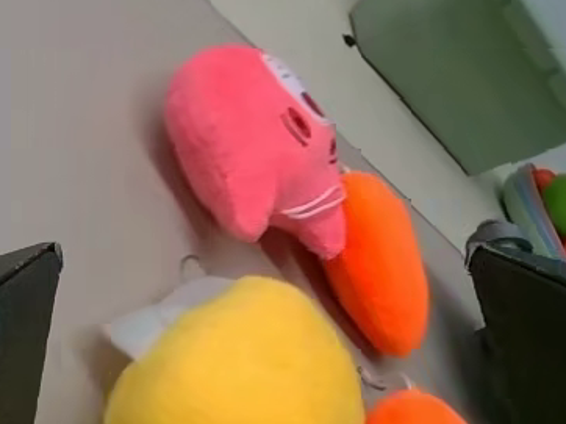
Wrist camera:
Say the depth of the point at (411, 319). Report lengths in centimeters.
30.5 cm

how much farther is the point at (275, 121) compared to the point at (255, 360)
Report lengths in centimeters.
8.3 cm

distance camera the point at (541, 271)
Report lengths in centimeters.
8.7 cm

